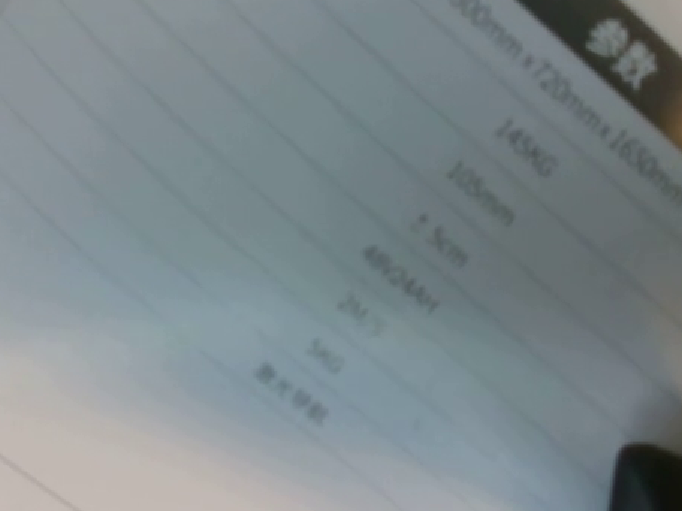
depth at the spot at 198,304:
12.9 cm.
the spot at 308,428 → the spot at 329,451 length:
0.5 cm.
depth at the spot at 329,451:
12.9 cm.
Euclidean the spot at 579,233–the spot at 198,304:
5.3 cm.
